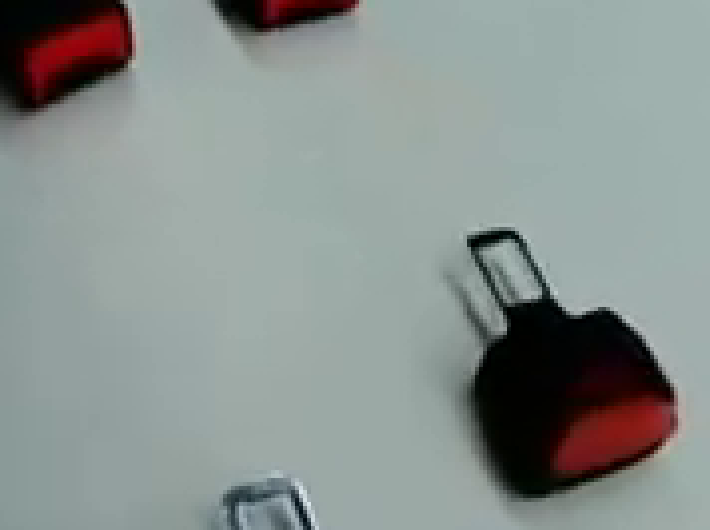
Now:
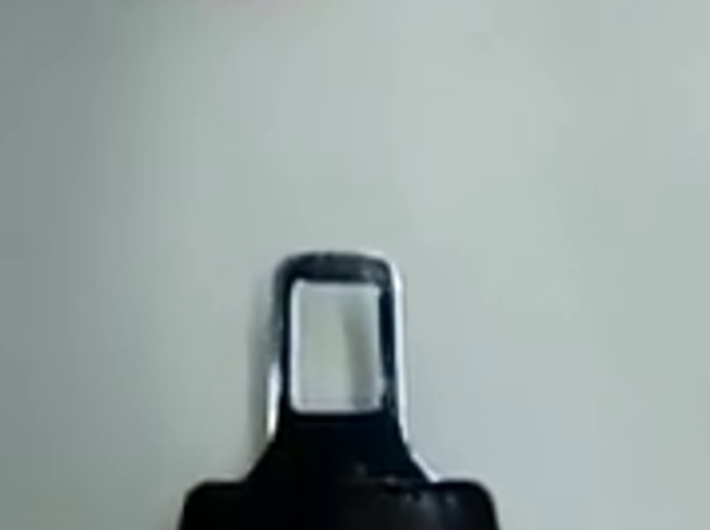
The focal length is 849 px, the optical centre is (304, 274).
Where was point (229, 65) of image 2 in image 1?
[63, 167]
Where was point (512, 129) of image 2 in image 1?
[242, 172]
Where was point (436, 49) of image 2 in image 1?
[187, 135]
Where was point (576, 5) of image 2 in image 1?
[268, 91]
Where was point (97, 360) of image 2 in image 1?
[32, 345]
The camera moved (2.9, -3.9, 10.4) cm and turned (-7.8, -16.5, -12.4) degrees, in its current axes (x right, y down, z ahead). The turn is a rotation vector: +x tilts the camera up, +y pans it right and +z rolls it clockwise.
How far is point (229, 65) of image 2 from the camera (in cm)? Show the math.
In image 1: (63, 167)
Lens distortion: too large to triangulate
Depth by eye ≈ 18.0 cm
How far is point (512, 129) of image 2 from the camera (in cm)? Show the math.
In image 1: (242, 172)
Lens distortion: too large to triangulate
Depth by eye ≈ 17.1 cm
